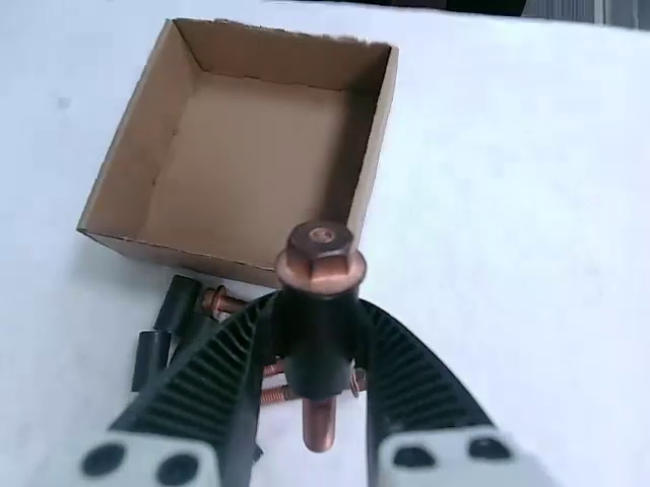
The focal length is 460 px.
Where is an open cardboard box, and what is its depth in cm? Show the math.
Location: (260, 153)
Endpoints: (210, 273), (264, 28)
Size in the image = √((264 − 210)² + (273 − 28)²) = 251 px
Real size ≈ 15.7 cm
Distance = focal length × real size ÷ size in the image = 460 × 15.7 ÷ 251 = 28.8 cm
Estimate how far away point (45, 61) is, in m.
0.362
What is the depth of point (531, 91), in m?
0.311
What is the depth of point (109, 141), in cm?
33.1
